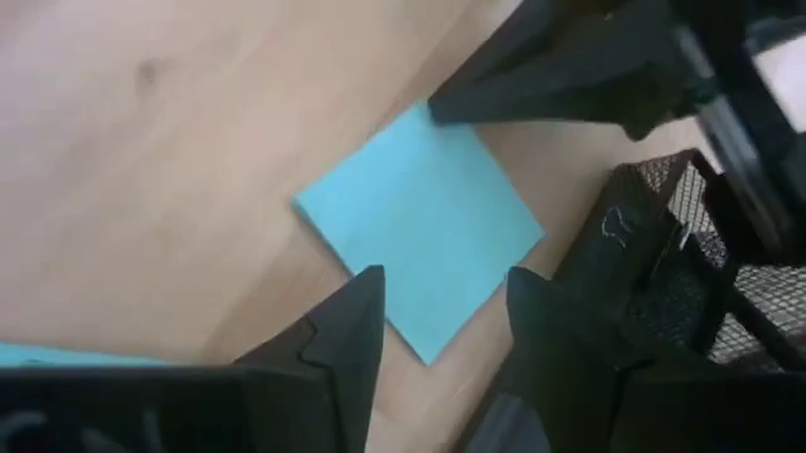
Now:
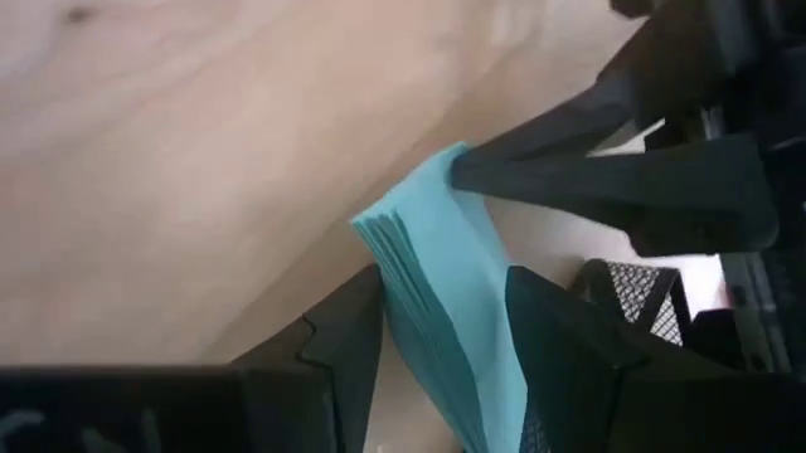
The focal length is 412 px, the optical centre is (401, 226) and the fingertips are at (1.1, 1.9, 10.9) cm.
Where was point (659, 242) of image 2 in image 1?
[639, 118]
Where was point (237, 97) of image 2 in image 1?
[250, 100]
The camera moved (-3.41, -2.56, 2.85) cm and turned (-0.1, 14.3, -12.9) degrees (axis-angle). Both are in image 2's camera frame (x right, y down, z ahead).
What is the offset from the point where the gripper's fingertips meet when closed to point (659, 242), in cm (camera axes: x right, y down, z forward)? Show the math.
Match in image 1: (639, 118)
Lens distortion: small
With the camera's turn undone = (639, 118) rotated by (0.1, -14.3, 12.9) degrees = (533, 168)
Shift in x = 533 - 659 = -126 px
Pixels from centre = 533 - 401 = 132 px
Depth = (focal length × move right - pixels from centre × move ahead) / shift = (412 × (-3.41) - 132 × 2.85) / (-126) = (-1404.92 - 376.2) / (-126) = -1781.12 / (-126) = 14.1 cm
Right of the camera = (x - centre x) × depth / focal length = (659 - 401) × 14.1 / 412 = 8.8 cm
Down from the camera = (y - centre y) × depth / focal length = (242 - 226) × 14.1 / 412 = 0.5 cm
From the fingertips = (right, down, depth) - fingertips = (8.8, 0.5, 14.1) - (1.1, 1.9, 10.9) = (7.7, -1.4, 3.2) cm
Between the fingers? no
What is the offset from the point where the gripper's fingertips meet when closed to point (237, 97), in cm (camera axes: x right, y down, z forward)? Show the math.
Match in image 1: (250, 100)
Lens distortion: small
With the camera's turn undone = (250, 100) rotated by (0.1, -14.3, 12.9) degrees = (158, 36)
Shift in x = 158 - 237 = -79 px
Pixels from centre = 158 - 401 = -243 px
Depth = (focal length × move right - pixels from centre × move ahead) / shift = (412 × (-3.41) - (-243) × 2.85) / (-79) = (-1404.92 - (-692.55)) / (-79) = -712.37 / (-79) = 9.0 cm
Right of the camera = (x - centre x) × depth / focal length = (237 - 401) × 9.0 / 412 = -3.6 cm
Down from the camera = (y - centre y) × depth / focal length = (97 - 226) × 9.0 / 412 = -2.8 cm
From the fingertips = (right, down, depth) - fingertips = (-3.6, -2.8, 9.0) - (1.1, 1.9, 10.9) = (-4.7, -4.7, -1.9) cm
Between the fingers? no
